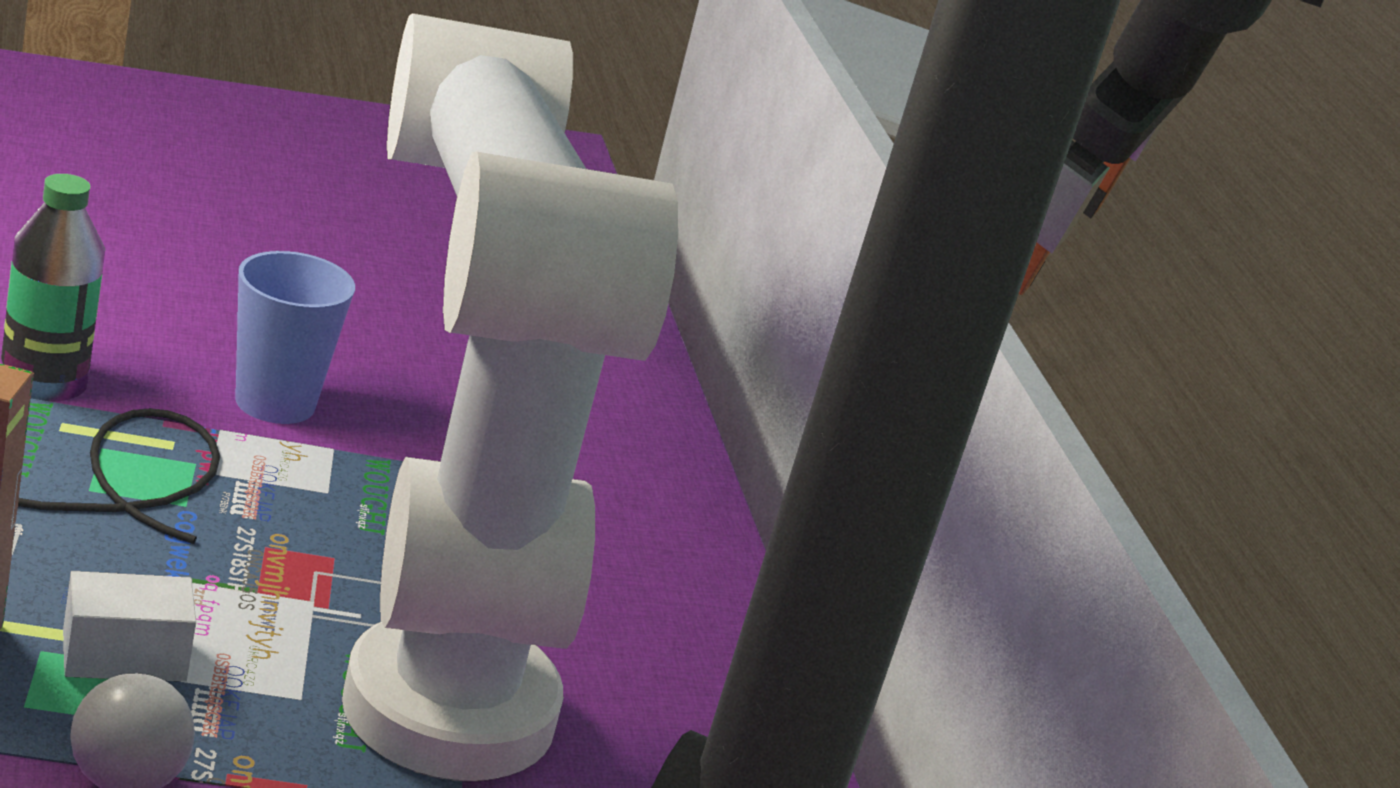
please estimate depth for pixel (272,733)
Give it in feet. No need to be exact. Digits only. 5
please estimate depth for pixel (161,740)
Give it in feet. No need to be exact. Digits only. 4
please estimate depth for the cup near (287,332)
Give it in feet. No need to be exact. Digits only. 5
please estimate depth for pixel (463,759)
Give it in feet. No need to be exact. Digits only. 4
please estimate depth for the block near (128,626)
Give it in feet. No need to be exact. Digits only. 4
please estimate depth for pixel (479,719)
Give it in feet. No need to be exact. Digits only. 5
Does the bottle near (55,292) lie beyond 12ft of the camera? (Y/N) N
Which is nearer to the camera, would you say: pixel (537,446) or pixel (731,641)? pixel (537,446)
